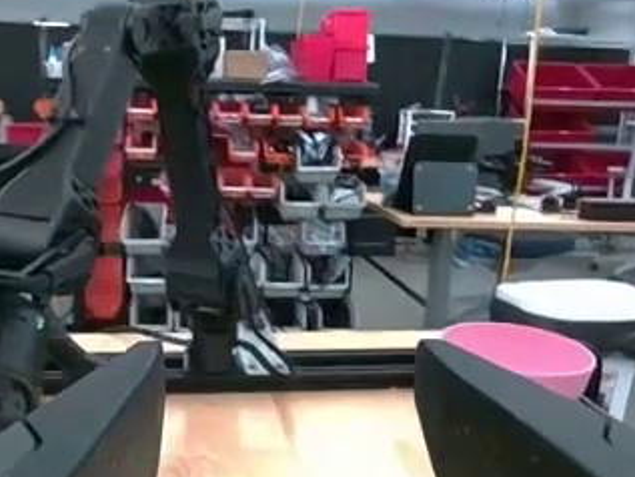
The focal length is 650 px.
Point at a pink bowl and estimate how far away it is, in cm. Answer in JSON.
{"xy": [545, 357], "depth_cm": 68.5}
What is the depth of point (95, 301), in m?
2.645
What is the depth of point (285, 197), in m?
2.284
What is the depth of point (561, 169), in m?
4.543
